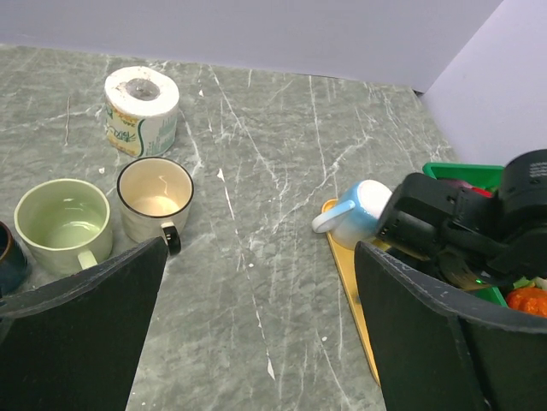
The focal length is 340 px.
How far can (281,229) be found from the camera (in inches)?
20.88

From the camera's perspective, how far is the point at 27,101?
509 mm

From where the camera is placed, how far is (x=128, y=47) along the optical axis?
62.5 cm

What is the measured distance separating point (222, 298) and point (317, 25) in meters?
0.581

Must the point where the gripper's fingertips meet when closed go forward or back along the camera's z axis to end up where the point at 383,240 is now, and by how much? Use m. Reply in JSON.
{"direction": "forward", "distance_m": 0.162}

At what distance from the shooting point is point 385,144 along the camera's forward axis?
2.438 ft

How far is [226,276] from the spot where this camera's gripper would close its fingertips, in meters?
0.325

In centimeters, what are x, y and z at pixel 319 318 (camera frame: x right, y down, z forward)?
(6.6, 15.5, 47.0)

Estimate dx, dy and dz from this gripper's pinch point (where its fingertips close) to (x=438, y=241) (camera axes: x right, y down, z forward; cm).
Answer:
(14.8, 1.1, 13.5)

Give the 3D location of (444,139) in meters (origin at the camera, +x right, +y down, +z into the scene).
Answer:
(0.434, -0.172, 0.836)

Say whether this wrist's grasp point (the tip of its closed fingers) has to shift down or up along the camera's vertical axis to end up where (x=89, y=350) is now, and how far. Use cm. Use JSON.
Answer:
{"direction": "down", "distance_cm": 2.1}

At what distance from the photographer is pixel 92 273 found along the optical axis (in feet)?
0.333

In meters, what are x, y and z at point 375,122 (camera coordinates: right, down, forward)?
(0.240, -0.199, 0.776)

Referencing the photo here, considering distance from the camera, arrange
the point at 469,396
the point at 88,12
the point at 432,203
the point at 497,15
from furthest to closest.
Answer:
the point at 497,15 → the point at 88,12 → the point at 432,203 → the point at 469,396

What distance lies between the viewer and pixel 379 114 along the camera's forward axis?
79.8 cm

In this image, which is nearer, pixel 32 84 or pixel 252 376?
pixel 252 376

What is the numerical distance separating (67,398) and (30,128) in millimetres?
531

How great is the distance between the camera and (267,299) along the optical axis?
0.461 metres

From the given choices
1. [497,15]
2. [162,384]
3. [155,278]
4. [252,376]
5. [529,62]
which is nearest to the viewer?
[155,278]

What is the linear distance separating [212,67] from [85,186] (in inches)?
16.85

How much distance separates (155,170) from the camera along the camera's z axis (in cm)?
43.0

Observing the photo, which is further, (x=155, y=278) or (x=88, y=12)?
(x=88, y=12)

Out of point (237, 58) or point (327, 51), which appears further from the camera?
point (327, 51)

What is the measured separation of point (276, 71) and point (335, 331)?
56.9 cm

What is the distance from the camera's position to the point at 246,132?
62.3cm

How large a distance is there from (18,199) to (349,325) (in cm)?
47.6

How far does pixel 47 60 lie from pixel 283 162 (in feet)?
1.445
